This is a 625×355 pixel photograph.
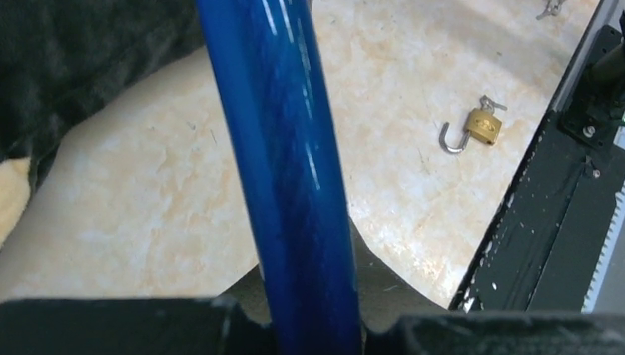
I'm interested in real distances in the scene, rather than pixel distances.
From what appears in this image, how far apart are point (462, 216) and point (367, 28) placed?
9.66 inches

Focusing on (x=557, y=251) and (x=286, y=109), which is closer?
(x=286, y=109)

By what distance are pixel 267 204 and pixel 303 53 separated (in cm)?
2.3

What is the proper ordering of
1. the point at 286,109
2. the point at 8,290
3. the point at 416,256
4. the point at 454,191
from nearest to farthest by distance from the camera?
the point at 286,109, the point at 8,290, the point at 416,256, the point at 454,191

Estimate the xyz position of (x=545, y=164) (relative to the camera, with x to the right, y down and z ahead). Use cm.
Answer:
(27.1, -1.5, 49.1)

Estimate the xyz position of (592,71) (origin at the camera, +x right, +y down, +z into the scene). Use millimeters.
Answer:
(350, -132, 522)

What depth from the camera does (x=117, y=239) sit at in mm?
386

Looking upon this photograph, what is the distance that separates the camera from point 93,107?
33.4cm

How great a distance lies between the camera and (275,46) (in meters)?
0.062

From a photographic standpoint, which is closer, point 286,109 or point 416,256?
point 286,109

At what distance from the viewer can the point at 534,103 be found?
20.50 inches

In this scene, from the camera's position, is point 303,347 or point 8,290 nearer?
point 303,347

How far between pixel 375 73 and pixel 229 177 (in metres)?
0.207

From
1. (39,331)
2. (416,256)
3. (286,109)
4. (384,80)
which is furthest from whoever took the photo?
(384,80)

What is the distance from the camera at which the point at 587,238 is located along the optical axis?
1.524 ft

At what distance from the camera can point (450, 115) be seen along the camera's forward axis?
49.2 cm

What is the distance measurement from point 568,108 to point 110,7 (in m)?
0.503

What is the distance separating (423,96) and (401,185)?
0.115 m

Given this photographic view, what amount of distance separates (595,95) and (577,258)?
0.699 ft

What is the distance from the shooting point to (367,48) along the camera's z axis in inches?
19.76

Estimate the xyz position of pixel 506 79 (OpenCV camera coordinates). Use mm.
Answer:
(241, -122, 524)

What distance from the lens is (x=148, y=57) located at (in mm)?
348

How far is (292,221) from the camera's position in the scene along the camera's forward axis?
0.067 m
